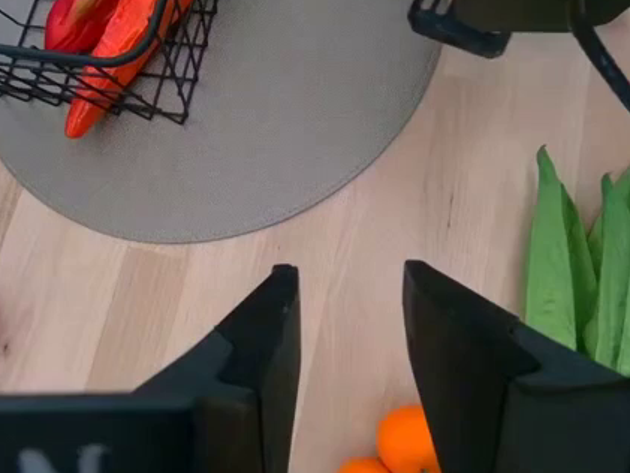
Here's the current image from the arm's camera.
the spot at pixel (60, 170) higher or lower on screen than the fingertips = Higher.
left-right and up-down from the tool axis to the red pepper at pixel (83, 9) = 0.17 meters left, then 0.07 meters up.
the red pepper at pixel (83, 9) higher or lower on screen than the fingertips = Higher.
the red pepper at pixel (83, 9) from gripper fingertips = 0.33 meters.
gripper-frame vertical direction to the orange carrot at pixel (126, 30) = Up.
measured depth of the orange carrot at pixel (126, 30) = 0.33 meters.
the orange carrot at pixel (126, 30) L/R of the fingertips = Left.
